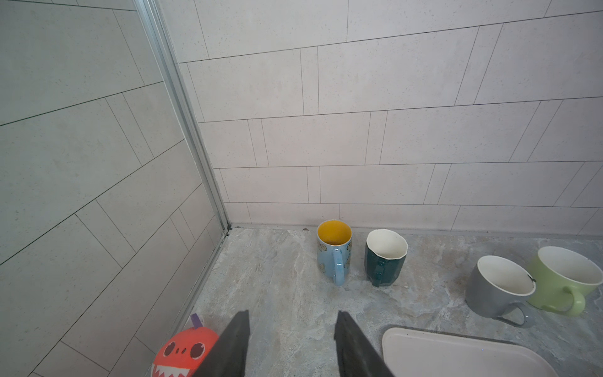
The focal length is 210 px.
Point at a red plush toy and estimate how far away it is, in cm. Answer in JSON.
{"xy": [179, 359], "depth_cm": 34.4}
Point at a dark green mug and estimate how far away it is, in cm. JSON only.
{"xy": [386, 249], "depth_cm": 49.6}
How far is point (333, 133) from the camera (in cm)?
54.2
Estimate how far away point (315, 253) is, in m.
0.604
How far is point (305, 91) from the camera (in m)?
0.497
